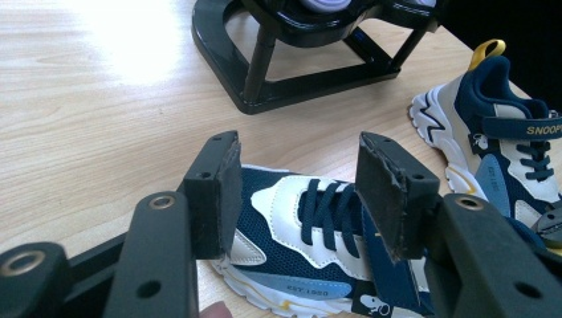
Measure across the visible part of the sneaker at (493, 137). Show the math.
Actual size ≈ 15.7 cm
Endpoints: (452, 82), (548, 208)
Apparent size = √((548 - 452)² + (208 - 82)²) = 158 px
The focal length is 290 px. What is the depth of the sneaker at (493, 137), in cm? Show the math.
Distance from the camera = focal length · actual size / apparent size = 290 · 15.7 / 158 = 28.8 cm
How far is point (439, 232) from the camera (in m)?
0.074
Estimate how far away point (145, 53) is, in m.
0.299
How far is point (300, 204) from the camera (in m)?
0.188
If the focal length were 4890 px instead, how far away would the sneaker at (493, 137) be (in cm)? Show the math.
Distance from the camera = focal length · actual size / apparent size = 4890 · 15.7 / 158 = 485.9 cm
